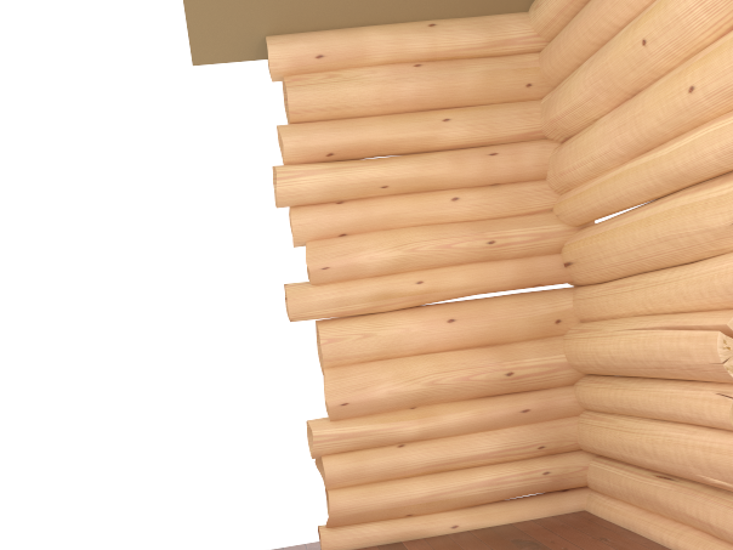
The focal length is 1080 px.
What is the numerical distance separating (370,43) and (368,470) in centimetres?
361

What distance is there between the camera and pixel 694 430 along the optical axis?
6.92 metres

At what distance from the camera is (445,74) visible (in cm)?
930

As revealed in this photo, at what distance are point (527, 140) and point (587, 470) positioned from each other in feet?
9.66

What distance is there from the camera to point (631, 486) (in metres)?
8.16

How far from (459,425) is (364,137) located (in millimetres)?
2572

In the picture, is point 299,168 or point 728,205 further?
point 299,168

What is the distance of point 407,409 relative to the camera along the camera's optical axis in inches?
363

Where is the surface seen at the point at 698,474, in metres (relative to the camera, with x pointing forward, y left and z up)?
(6.81, -2.16, -1.29)

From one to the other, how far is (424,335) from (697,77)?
3.72m

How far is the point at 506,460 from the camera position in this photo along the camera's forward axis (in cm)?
929

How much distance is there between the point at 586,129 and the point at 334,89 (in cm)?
216

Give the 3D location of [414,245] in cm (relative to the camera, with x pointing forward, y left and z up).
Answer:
(919, -41, 25)

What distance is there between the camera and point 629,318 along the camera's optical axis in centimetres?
807

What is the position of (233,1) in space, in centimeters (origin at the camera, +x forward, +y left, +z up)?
(905, 107, 222)

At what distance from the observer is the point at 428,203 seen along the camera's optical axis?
365 inches

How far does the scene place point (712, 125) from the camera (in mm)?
6194

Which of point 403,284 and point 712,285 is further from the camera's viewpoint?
point 403,284

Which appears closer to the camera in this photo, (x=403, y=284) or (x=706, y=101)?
(x=706, y=101)

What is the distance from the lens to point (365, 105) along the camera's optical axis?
9.24 meters

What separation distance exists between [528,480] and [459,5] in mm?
4137
